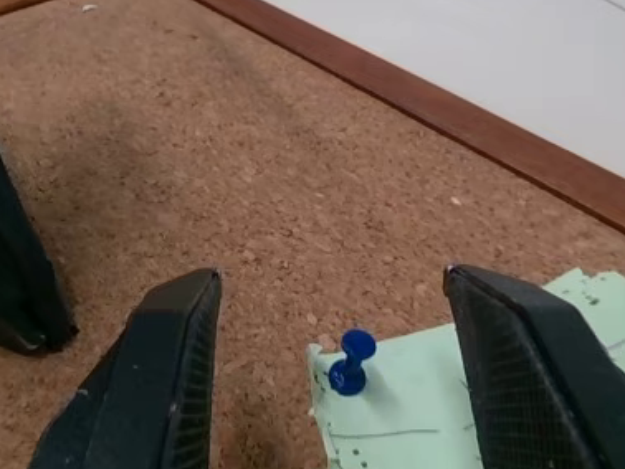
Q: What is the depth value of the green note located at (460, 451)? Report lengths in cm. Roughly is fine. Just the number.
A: 12
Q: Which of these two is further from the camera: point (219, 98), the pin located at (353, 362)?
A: point (219, 98)
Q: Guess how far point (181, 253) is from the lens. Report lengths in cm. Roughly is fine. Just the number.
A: 15
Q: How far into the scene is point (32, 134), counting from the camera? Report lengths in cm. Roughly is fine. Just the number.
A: 19
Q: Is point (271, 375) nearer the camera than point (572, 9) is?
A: yes
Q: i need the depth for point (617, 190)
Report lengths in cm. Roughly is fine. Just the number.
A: 17
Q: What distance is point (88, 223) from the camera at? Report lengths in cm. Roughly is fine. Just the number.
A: 16
